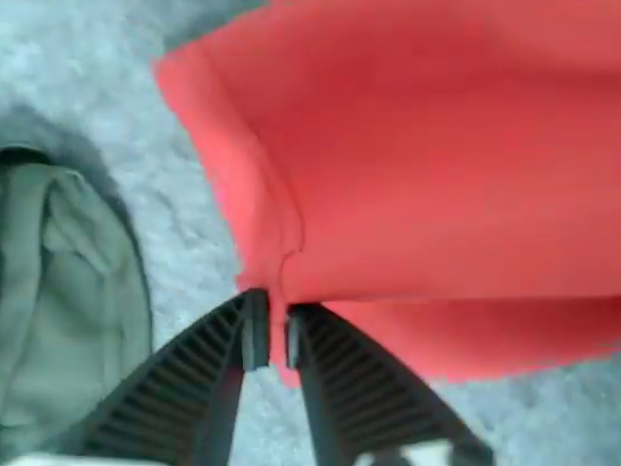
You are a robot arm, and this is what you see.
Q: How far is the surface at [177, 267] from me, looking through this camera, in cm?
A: Depth: 18.8 centimeters.
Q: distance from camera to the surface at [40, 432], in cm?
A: Approximately 19.1 centimeters.
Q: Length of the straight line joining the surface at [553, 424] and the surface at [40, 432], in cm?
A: About 20.1 centimeters.
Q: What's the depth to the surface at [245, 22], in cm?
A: Depth: 15.3 centimeters.
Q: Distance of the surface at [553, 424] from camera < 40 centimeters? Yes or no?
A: yes
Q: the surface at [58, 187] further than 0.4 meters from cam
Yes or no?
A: no
